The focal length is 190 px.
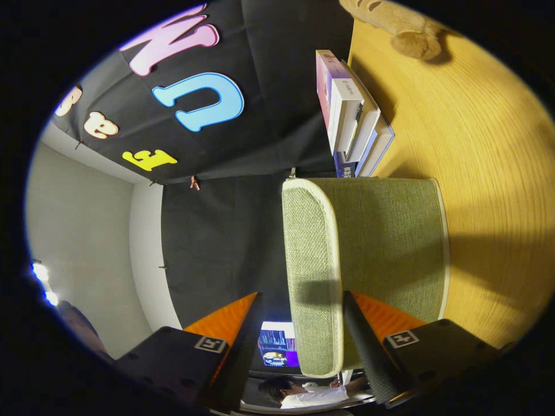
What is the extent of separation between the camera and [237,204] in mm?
1182

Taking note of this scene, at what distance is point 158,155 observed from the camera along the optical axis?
94.1 cm

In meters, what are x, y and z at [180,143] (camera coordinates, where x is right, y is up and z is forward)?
(-0.520, 0.387, 0.855)

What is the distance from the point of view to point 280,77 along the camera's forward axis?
47.6 centimetres

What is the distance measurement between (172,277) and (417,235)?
5.186 ft

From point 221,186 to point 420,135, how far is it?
3.958 feet

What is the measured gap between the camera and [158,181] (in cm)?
136.3

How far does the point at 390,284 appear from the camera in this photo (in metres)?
0.15

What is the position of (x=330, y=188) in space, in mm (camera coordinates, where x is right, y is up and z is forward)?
(50, 21, 173)

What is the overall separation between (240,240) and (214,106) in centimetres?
85.7

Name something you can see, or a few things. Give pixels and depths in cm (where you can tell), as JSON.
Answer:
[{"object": "wooden table", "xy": [501, 190]}, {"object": "green woven storage box", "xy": [386, 237], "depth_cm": 15.9}, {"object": "white sleeve", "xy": [310, 396]}, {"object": "tan plush toy", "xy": [403, 26]}, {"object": "white wall", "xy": [85, 230]}, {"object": "lit screen", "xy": [279, 346], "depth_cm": 80.5}]

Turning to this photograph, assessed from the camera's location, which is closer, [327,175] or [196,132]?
[196,132]

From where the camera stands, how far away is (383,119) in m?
0.25

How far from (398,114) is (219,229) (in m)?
1.17

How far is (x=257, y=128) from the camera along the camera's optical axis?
791 mm

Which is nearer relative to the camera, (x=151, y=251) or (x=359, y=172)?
(x=359, y=172)

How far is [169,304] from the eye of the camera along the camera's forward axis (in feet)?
4.27

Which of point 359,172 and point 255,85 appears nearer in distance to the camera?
point 359,172
